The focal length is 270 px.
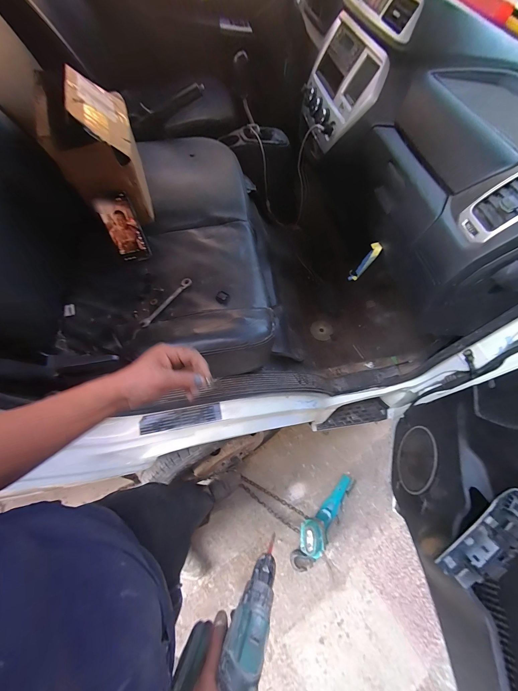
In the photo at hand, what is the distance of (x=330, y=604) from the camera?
1067mm

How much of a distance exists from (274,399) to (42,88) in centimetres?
89.0

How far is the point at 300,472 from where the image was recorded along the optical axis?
1318 mm

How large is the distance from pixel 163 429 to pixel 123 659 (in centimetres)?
43.9

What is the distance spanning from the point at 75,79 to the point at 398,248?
2.703 ft

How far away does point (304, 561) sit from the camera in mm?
1103

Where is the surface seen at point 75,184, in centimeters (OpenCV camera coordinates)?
(-39.6, -34.7, 57.4)

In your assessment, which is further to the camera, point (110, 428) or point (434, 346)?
point (434, 346)

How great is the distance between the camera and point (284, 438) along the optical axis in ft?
4.609

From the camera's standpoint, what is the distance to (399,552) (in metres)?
1.161

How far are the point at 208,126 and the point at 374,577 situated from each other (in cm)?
189.6

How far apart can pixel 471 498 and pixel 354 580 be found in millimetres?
905

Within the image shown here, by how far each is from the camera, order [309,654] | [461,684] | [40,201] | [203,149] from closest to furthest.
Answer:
1. [461,684]
2. [40,201]
3. [203,149]
4. [309,654]

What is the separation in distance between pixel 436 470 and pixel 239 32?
174.1cm

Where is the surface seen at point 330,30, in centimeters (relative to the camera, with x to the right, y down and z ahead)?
(21.1, -92.7, 78.2)

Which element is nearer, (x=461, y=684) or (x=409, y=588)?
(x=461, y=684)

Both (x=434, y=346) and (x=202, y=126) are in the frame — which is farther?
(x=202, y=126)

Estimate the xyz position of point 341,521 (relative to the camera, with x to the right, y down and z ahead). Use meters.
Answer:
(0.374, 0.801, 1.209)

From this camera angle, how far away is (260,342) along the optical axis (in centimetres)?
57.7

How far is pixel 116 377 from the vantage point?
1.313 ft

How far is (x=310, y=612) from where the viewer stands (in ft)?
3.433

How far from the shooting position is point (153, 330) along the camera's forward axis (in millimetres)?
596

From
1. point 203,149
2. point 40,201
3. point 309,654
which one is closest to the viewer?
point 40,201
